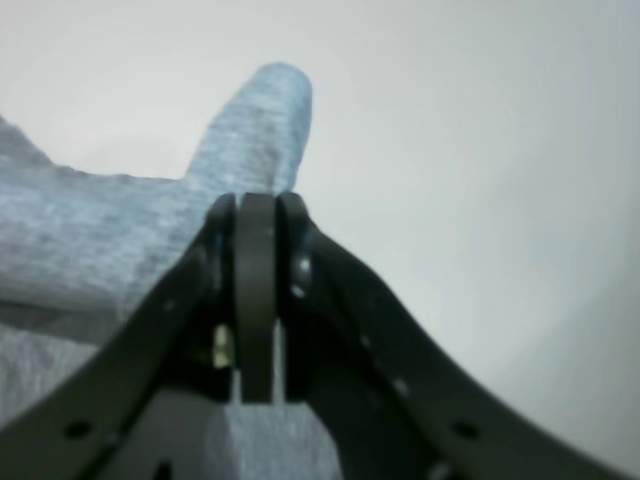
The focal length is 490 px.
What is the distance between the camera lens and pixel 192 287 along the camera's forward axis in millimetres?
86

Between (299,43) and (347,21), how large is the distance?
0.118ft

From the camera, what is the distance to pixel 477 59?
1.083 ft

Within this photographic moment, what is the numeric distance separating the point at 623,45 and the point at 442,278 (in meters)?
0.242

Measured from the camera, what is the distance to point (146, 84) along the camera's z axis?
0.821 ft

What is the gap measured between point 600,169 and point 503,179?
0.281 ft

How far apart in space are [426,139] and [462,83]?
0.048 meters

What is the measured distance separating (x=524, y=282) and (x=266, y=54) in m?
0.214

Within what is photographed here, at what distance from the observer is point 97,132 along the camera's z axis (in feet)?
0.784

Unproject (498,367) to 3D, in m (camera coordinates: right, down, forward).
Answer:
(0.110, 0.080, 0.308)

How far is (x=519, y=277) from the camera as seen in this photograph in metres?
0.322

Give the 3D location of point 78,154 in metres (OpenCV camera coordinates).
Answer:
(-0.118, -0.041, 0.235)

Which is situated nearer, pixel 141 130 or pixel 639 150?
pixel 141 130

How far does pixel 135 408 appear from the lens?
0.060 m

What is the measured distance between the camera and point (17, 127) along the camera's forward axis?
0.225m

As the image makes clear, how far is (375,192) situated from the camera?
291mm

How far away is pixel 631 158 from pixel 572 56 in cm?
8.7

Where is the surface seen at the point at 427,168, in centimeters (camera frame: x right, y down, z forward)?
(6.5, -4.3, 30.6)

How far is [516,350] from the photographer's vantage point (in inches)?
12.37

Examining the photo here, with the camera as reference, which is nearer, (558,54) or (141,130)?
(141,130)
